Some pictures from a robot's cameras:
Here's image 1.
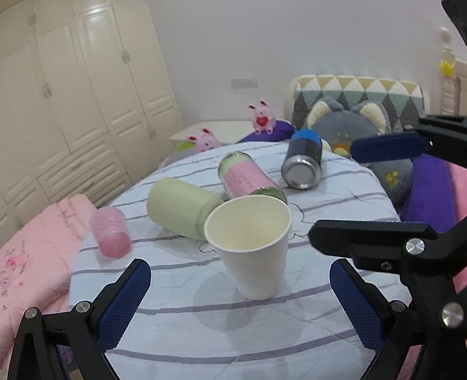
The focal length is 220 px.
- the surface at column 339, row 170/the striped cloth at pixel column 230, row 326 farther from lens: surface at column 339, row 170
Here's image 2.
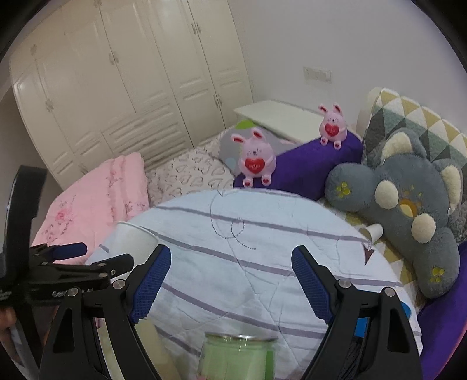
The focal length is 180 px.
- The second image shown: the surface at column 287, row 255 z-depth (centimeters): 20.9
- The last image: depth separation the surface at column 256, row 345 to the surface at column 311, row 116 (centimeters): 94.6
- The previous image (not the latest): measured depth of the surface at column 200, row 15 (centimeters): 128.1
